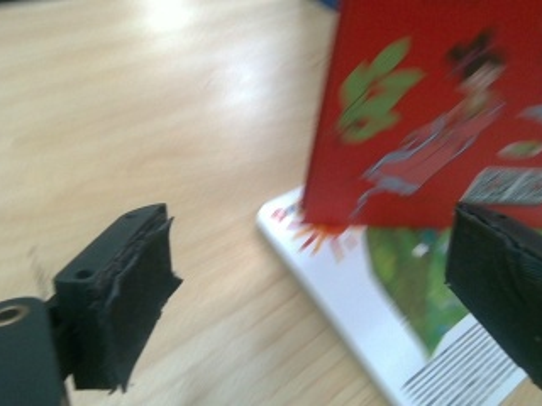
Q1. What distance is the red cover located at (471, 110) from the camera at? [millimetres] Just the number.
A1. 140

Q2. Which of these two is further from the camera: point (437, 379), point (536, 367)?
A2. point (437, 379)

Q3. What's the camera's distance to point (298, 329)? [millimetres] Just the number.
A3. 164

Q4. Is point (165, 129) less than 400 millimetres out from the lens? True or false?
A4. True

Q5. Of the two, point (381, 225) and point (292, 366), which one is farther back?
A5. point (381, 225)

